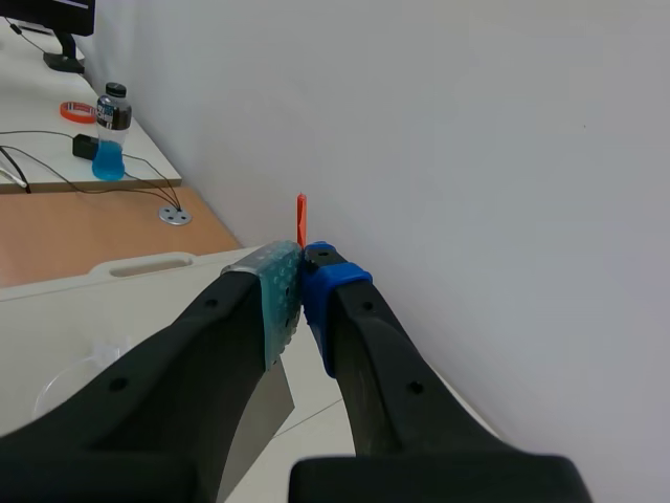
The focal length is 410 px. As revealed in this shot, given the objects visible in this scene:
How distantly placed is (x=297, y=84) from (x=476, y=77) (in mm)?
356

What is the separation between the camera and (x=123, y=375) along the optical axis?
0.07 meters

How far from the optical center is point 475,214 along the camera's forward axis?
1.924 feet

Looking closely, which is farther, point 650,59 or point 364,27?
point 364,27

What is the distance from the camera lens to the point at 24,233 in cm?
76.5

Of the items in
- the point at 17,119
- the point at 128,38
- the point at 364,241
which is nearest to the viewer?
the point at 364,241

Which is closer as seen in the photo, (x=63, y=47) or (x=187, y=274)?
(x=187, y=274)

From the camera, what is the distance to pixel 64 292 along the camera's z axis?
0.45m

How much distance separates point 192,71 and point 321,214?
1.773 feet

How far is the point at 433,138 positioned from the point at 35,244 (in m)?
0.74

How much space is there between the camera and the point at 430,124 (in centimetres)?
60.7

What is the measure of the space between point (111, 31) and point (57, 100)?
0.29 metres

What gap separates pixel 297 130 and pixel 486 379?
1.818 feet

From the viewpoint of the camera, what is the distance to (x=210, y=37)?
92.7 centimetres

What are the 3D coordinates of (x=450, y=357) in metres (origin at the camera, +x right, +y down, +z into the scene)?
(0.175, 0.173, 0.655)

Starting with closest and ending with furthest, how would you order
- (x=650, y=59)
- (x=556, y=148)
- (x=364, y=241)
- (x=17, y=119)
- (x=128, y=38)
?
(x=650, y=59) < (x=556, y=148) < (x=364, y=241) < (x=17, y=119) < (x=128, y=38)

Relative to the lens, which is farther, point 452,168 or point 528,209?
point 452,168

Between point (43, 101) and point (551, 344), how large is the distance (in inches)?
53.43

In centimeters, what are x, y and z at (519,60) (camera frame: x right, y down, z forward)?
(22.4, -23.8, 51.0)

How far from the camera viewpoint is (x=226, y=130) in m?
0.95

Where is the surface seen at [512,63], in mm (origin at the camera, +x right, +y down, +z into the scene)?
(218, -236, 516)

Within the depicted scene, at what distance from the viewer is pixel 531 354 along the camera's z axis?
0.57 metres

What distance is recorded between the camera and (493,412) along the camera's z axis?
618mm
